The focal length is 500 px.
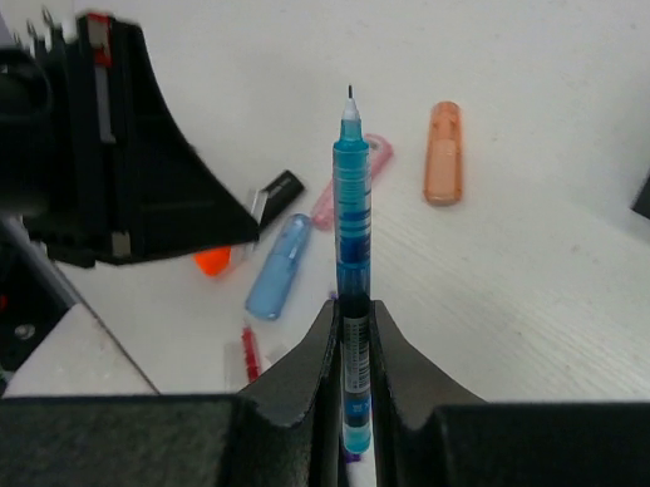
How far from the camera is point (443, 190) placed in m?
0.347

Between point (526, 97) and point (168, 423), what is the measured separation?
39.0 centimetres

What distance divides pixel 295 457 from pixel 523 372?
0.949 feet

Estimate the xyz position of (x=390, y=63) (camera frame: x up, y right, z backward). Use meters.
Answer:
(0.155, 0.057, -0.419)

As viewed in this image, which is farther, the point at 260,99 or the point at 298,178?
the point at 260,99

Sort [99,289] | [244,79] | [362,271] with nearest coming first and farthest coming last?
1. [362,271]
2. [99,289]
3. [244,79]

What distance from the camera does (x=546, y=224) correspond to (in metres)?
0.328

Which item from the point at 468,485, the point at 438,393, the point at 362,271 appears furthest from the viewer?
the point at 362,271

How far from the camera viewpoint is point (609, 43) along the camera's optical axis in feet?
1.171

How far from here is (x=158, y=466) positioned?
0.033m

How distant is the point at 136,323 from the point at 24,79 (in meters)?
0.259

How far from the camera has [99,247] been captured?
190 mm

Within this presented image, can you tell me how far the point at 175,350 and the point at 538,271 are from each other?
0.906 feet

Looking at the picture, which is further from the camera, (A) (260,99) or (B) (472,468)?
(A) (260,99)

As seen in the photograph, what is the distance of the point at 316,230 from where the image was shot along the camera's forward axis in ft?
1.268

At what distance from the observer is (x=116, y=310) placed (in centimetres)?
42.6

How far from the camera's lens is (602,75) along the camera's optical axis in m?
0.350

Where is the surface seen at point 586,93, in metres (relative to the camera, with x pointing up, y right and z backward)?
(0.111, 0.194, -0.349)

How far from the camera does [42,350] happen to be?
16.84 inches

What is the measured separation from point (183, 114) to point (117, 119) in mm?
298

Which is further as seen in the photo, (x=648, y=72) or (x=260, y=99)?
(x=260, y=99)

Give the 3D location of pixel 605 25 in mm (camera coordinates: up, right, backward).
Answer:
(169, 217, -363)

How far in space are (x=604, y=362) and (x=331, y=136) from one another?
0.262m
